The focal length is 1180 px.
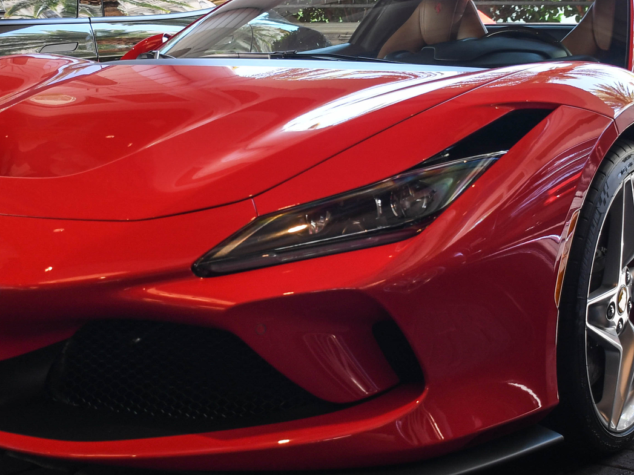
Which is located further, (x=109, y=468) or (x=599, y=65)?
(x=599, y=65)

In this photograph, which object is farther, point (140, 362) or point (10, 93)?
point (10, 93)

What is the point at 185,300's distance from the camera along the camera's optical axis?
2.17 m

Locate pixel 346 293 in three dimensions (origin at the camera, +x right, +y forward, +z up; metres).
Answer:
(0.05, 2.16, -0.10)

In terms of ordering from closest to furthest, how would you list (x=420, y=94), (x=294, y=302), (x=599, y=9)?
(x=294, y=302) → (x=420, y=94) → (x=599, y=9)

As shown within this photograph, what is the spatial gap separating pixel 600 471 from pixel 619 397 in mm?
183

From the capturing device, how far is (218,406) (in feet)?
7.47

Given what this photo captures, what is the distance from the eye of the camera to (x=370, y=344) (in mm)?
2257

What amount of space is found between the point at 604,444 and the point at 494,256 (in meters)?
0.73

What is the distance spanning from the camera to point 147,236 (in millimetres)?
2254

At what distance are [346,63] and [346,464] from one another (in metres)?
1.24

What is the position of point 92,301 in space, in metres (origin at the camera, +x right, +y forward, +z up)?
(-0.42, 2.22, -0.12)

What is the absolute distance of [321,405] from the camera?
7.39 feet

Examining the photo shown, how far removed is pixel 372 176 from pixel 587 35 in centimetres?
132

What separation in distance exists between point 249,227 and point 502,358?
0.59m

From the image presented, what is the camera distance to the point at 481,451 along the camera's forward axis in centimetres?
241

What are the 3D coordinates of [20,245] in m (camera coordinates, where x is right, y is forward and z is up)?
(-0.58, 2.31, -0.02)

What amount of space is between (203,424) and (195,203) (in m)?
0.43

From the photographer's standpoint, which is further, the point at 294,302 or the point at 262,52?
the point at 262,52

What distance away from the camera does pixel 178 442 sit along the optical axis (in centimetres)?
221

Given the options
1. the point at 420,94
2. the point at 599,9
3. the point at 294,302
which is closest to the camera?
the point at 294,302

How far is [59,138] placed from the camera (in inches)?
105

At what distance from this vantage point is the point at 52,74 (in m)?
3.21
